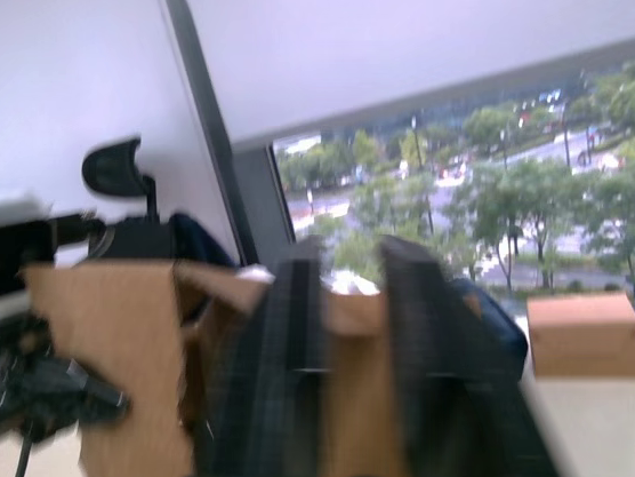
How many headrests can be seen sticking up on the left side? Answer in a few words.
Just one
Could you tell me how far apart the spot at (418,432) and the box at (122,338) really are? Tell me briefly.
About 0.130 m apart.
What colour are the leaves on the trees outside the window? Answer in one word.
Green
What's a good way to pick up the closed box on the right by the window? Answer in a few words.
Grip it gently by opposite sides
